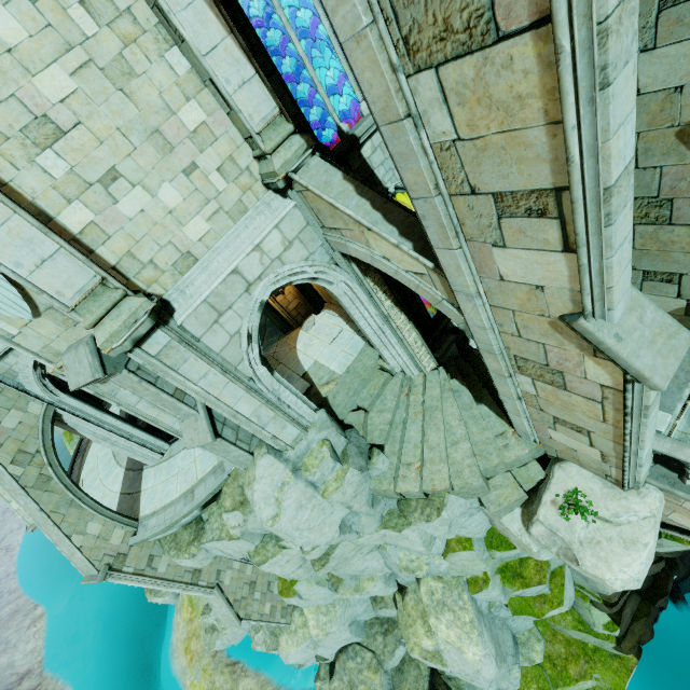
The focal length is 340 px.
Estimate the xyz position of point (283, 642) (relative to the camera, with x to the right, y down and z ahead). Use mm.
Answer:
(-3021, 14475, 16812)

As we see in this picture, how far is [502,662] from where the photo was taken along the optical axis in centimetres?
1188

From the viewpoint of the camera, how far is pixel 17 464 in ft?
33.3

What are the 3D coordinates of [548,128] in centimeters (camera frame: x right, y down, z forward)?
(171, -182, 290)

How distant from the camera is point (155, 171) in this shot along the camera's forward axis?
18.8ft

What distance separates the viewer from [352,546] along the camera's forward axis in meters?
11.2

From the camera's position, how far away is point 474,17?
2.62 metres

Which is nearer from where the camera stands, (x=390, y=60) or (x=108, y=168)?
(x=390, y=60)

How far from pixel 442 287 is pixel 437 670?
16.9 meters

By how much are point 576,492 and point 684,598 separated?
1348cm

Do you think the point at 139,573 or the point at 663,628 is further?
the point at 663,628

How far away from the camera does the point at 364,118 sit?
7.82m

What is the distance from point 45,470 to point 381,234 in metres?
12.4

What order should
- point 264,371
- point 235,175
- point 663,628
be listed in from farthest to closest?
point 663,628 → point 264,371 → point 235,175

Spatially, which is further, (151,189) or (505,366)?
(505,366)

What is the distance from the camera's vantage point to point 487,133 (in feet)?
10.7

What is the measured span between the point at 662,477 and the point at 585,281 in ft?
21.7

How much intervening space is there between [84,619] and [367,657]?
33.5 m

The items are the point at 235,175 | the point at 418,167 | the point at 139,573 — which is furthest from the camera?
the point at 139,573

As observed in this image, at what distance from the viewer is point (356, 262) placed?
26.2 feet

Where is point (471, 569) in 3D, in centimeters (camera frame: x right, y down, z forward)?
(441, 782, 1201)

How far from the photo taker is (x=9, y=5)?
14.2 ft

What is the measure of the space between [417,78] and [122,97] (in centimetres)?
466
